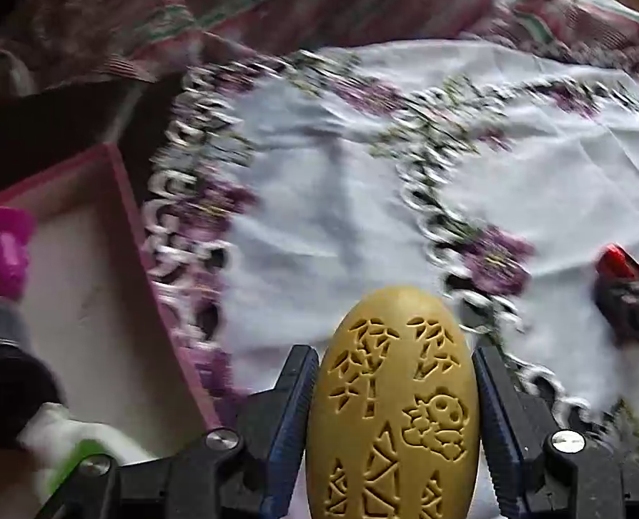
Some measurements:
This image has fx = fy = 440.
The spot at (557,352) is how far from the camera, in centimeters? around 21.6 cm
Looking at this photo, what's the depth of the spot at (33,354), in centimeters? around 21.0 cm
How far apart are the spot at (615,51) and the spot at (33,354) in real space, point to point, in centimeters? around 75.0 cm
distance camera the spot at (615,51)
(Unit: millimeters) around 487 mm
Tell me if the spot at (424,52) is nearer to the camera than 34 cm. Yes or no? no
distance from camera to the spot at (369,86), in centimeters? around 40.5 cm
